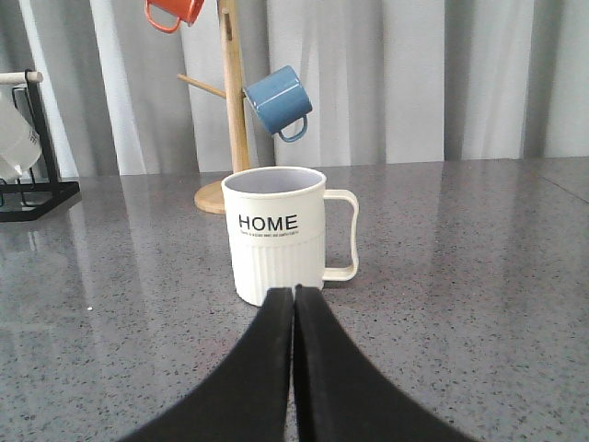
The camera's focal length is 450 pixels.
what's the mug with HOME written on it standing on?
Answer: the speckled countertop
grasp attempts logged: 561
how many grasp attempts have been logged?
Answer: 561 grasp attempts have been logged.
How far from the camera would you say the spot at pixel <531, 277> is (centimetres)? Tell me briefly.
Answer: Maybe 38.6 centimetres.
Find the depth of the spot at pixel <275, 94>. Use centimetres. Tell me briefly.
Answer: 56.1 centimetres from the camera.
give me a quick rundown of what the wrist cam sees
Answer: A white mug with lettering on it stands on a dark speckled countertop, with a dark pointed shape coming in from the bottom edge. Behind it, more mugs hang from a wooden stand, and there's a black rack at the left. A pale, vertically streaked surface fills the background.
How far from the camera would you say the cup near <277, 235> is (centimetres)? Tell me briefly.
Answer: Somewhere near 33.3 centimetres.
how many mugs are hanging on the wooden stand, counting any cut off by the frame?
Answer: Two mugs are hanging on the wooden stand.
